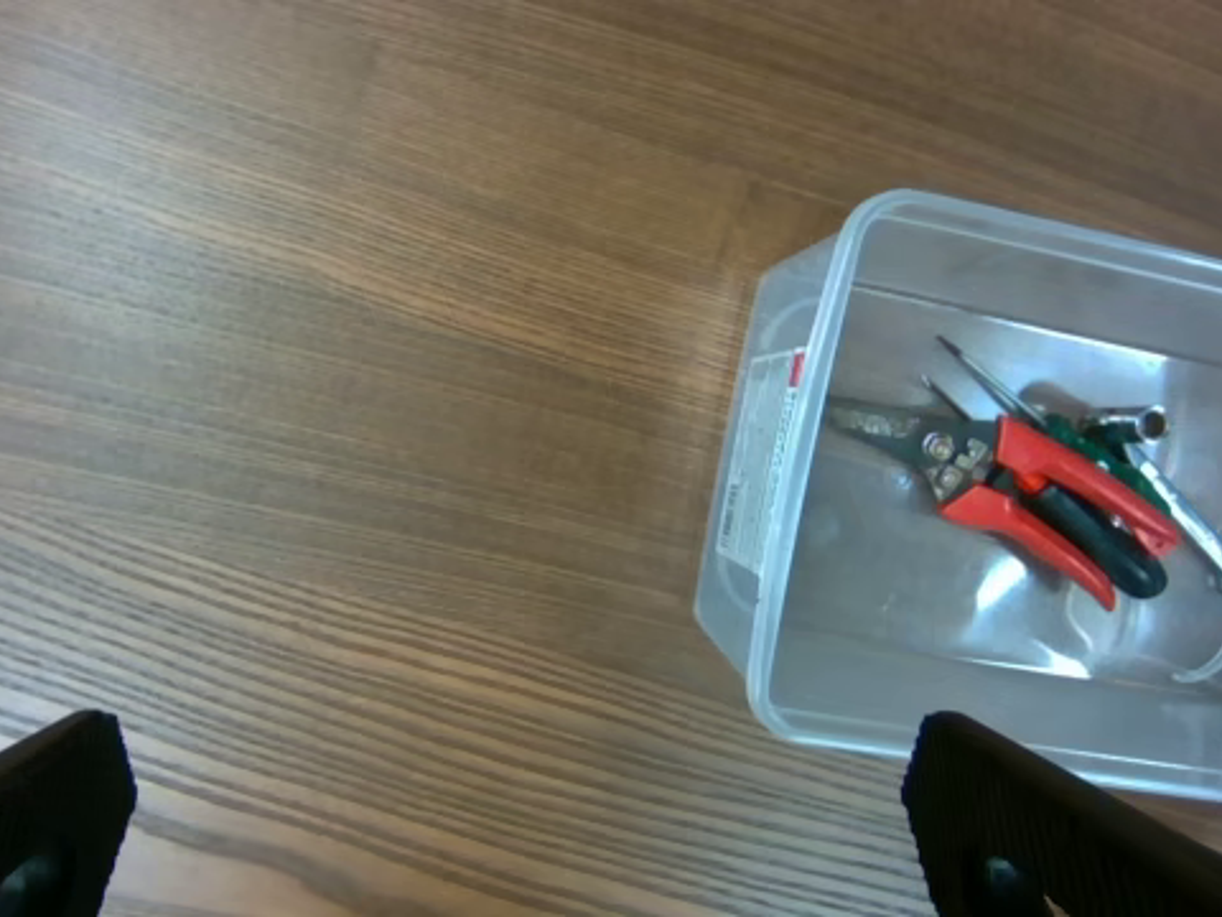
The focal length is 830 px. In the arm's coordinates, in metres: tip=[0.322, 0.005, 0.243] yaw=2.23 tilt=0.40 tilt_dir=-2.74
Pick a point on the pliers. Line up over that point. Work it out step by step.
Pliers: pixel (1014, 482)
Spot straight below the gripper: (459, 498)
Error right in the image: about 0.240 m
Error up in the image: about 0.009 m
Image right, in the arm's axes = (cos(yaw), sin(yaw)) = (cos(2.23), sin(2.23)) = (-0.612, 0.790)
Image up, in the arm's axes = (-sin(yaw), cos(yaw)) = (-0.790, -0.612)
Move = error right * image right + error up * image up = 0.240 * (-0.612, 0.790) + 0.009 * (-0.790, -0.612) = (-0.154, 0.184) m
New position = tip + move = (0.322, 0.005) + (-0.154, 0.184) = (0.168, 0.189) m
Distance to move = sqrt((-0.154)^2 + 0.184^2) = 0.240 m
Lined up before the move (within 0.02 m)? 0.240 >= 0.02, so no
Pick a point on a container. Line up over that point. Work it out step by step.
Container: pixel (884, 615)
Spot straight below the gripper: (459, 498)
Error right in the image: about 0.196 m
Error up in the image: about -0.054 m
Image right, in the arm's axes = (cos(yaw), sin(yaw)) = (cos(2.23), sin(2.23)) = (-0.612, 0.790)
Image up, in the arm's axes = (-sin(yaw), cos(yaw)) = (-0.790, -0.612)
Move = error right * image right + error up * image up = 0.196 * (-0.612, 0.790) + (-0.054) * (-0.790, -0.612) = (-0.077, 0.188) m
New position = tip + move = (0.322, 0.005) + (-0.077, 0.188) = (0.245, 0.193) m
Distance to move = sqrt((-0.077)^2 + 0.188^2) = 0.203 m
Lined up before the move (within 0.02 m)? 0.203 >= 0.02, so no
